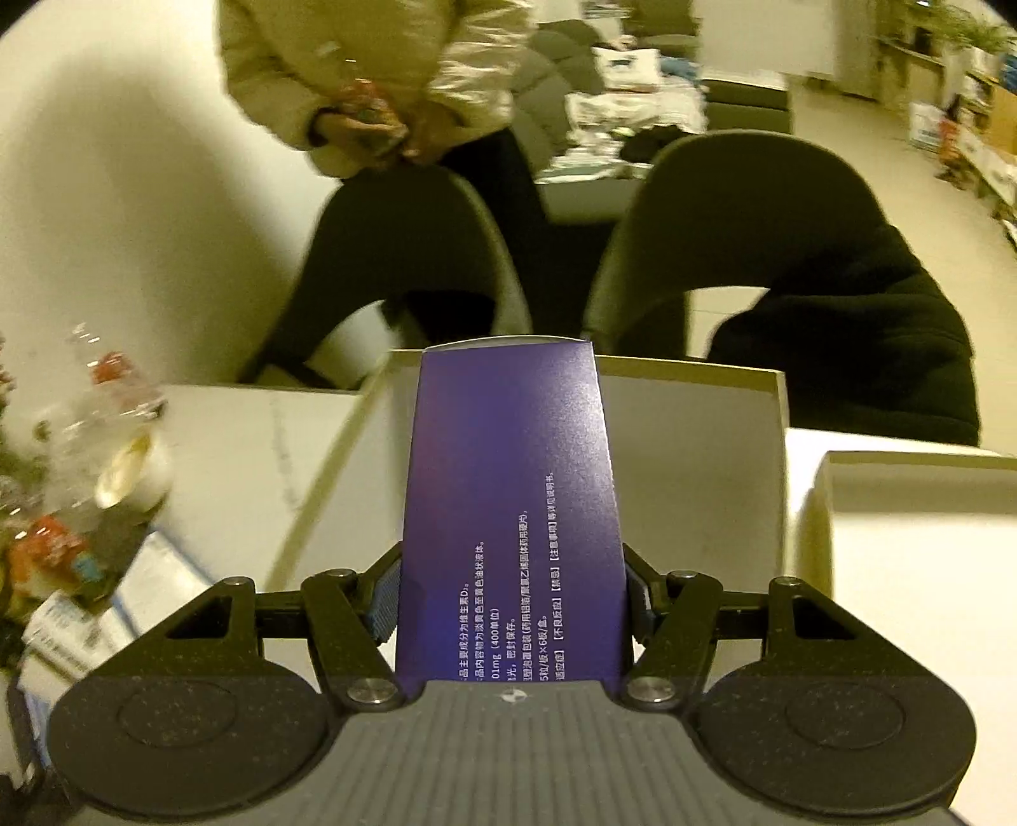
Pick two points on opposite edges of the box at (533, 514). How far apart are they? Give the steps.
Physical size ≈ 5.3 cm
Endpoints: (404, 519), (617, 511)
Apparent size = sqrt((617 - 404)^2 + (519 - 511)^2) = 213 px
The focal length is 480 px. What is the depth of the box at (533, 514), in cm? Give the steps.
Distance from the camera = focal length * physical size / apparent size = 480 * 5.3 / 213 = 11.9 cm
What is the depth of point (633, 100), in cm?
159.0
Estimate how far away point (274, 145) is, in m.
0.80
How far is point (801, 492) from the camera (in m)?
0.28
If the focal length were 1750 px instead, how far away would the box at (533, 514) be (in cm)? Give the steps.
Distance from the camera = focal length * physical size / apparent size = 1750 * 5.3 / 213 = 43.5 cm
